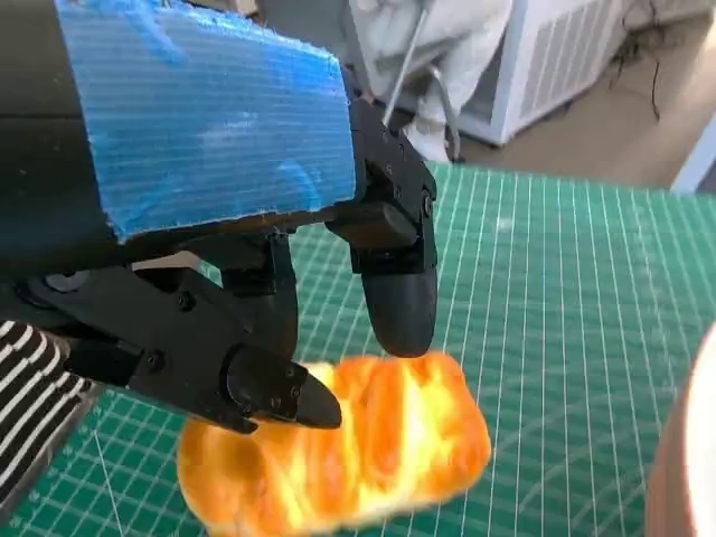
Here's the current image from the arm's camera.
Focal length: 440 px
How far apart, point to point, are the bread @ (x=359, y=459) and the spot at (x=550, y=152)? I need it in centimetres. The distance is about 161.3 cm.
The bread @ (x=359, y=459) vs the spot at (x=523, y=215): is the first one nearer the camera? Yes.
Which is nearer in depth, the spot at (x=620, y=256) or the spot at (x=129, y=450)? Pretty sure it's the spot at (x=129, y=450).
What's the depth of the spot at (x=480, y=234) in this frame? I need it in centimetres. Roughly 28.2 cm.
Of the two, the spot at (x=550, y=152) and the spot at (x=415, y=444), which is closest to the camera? The spot at (x=415, y=444) is the nearer one.
